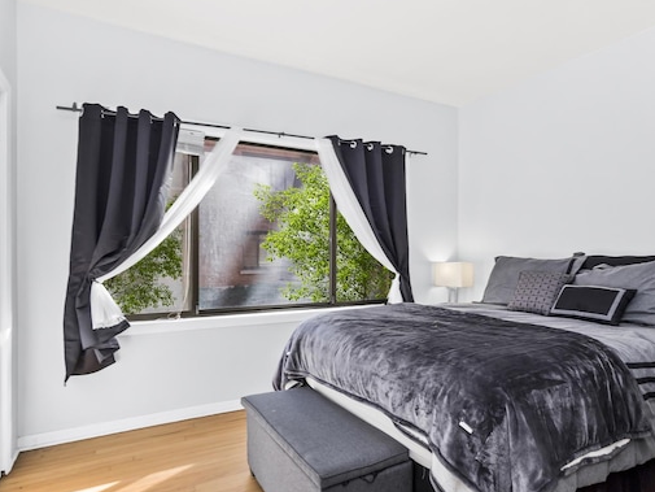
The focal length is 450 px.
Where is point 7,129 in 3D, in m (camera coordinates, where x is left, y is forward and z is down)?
(1.71, 2.47, -0.62)

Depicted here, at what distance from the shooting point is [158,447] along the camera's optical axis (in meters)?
2.75

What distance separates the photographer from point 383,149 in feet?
13.3

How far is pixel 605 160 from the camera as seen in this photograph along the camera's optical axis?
327 cm

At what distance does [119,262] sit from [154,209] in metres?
0.41

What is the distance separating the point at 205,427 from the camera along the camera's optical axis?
9.97 feet

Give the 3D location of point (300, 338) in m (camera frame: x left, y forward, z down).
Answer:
(0.16, 2.66, 0.54)

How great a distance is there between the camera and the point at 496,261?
3.70m

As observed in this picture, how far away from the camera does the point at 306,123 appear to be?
3.75m

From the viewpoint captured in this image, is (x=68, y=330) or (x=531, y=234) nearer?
(x=68, y=330)

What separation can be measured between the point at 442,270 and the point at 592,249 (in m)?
1.27

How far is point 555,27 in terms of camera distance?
9.87 ft

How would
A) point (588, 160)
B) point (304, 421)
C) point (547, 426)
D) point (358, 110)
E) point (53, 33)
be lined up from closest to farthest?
point (547, 426)
point (304, 421)
point (53, 33)
point (588, 160)
point (358, 110)

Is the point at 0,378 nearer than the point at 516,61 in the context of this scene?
Yes

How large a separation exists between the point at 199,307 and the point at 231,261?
429 millimetres

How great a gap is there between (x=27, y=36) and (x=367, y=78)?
7.97 feet

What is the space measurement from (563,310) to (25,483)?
3088 millimetres

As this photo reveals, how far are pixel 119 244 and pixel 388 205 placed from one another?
7.24 feet

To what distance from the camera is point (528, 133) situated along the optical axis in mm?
3871

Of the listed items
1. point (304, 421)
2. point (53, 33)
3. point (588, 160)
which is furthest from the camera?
point (588, 160)

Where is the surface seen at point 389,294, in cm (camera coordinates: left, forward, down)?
(-57, 409, 44)

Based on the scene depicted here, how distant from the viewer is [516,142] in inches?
156

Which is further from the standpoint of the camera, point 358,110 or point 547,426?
point 358,110
